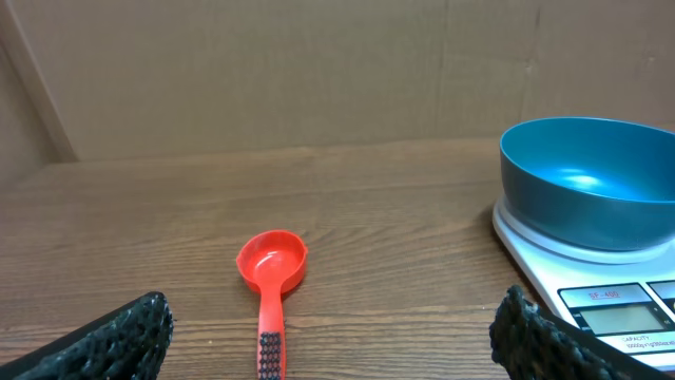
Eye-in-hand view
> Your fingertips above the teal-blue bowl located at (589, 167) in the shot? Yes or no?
no
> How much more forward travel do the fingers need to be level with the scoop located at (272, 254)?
roughly 20.6 cm
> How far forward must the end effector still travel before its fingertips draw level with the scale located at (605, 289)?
roughly 13.8 cm
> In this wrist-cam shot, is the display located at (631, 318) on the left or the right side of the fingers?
right
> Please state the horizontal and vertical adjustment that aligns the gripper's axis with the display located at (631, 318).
right: 21.6 cm and down: 12.3 cm
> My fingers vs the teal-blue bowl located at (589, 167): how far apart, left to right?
right: 27.1 cm
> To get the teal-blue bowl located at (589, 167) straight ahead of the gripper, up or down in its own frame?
down
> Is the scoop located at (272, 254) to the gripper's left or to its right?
left
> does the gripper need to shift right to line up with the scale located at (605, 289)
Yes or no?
yes
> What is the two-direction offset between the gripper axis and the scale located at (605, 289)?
right: 21.4 cm and down: 11.8 cm
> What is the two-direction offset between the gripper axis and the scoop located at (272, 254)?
left: 6.6 cm and down: 13.4 cm
